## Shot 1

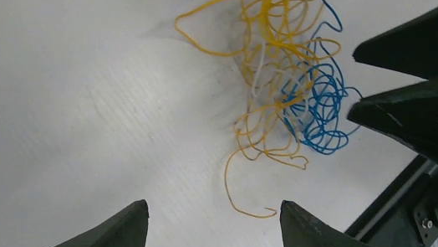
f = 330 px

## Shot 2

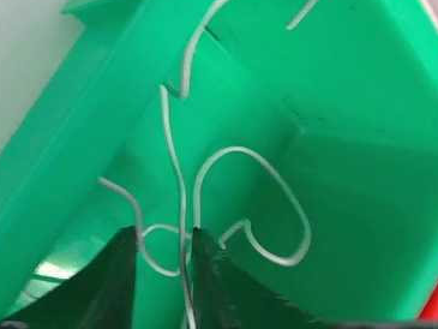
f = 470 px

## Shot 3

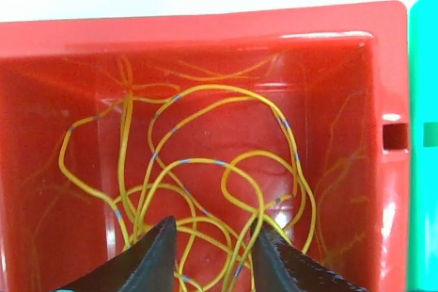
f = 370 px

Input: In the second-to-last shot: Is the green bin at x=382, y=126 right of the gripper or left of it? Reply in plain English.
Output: Right, that's it.
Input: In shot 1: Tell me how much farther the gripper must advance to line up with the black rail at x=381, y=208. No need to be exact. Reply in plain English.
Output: The black rail at x=381, y=208 is 15 centimeters ahead.
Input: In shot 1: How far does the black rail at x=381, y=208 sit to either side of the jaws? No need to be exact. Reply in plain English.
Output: Close to 21 centimeters to the right.
